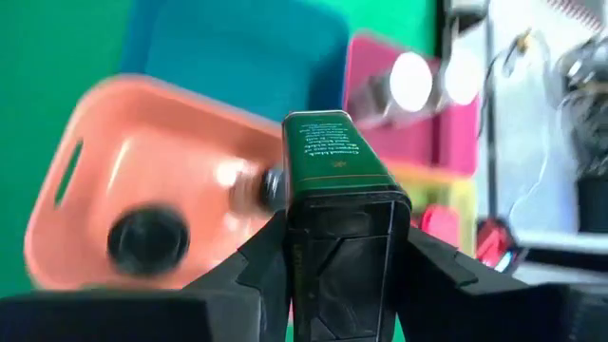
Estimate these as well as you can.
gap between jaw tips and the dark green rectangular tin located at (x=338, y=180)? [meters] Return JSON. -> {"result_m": 0.034}
